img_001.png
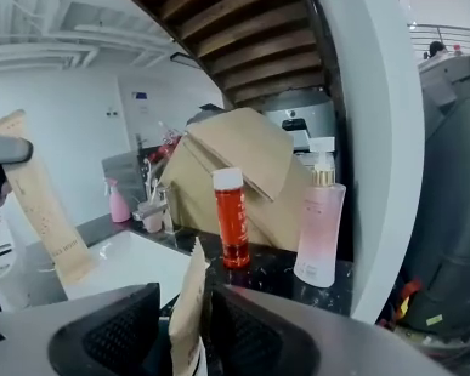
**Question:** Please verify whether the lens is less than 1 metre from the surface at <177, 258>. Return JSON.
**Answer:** {"result": true}

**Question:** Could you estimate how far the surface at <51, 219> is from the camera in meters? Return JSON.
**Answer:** {"result_m": 0.13}

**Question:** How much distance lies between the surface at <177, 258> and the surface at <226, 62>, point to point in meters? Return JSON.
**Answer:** {"result_m": 2.17}

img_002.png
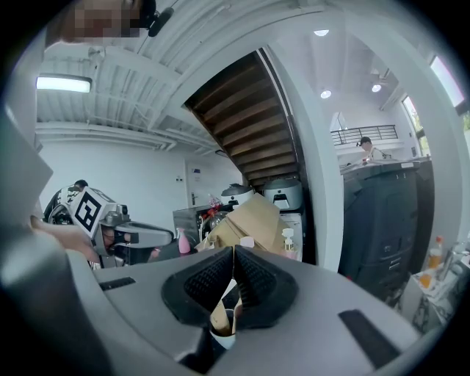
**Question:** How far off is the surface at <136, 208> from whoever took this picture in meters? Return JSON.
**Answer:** {"result_m": 1.79}

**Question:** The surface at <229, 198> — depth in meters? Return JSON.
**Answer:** {"result_m": 1.69}

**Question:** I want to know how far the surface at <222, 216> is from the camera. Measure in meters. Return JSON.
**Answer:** {"result_m": 0.98}

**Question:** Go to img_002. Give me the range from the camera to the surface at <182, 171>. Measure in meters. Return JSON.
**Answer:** {"result_m": 2.74}

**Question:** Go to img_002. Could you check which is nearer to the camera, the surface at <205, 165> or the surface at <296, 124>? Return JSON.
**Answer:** {"result": "surface at <296, 124>"}

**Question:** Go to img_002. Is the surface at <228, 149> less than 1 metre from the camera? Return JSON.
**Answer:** {"result": false}

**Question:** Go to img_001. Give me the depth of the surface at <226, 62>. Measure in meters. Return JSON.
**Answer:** {"result_m": 1.89}

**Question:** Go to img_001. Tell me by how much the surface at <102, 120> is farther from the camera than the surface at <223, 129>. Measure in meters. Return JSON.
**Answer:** {"result_m": 1.56}

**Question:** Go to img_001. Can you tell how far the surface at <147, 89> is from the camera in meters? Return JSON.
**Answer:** {"result_m": 2.61}

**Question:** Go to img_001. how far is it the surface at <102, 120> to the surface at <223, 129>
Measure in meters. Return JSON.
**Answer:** {"result_m": 2.51}

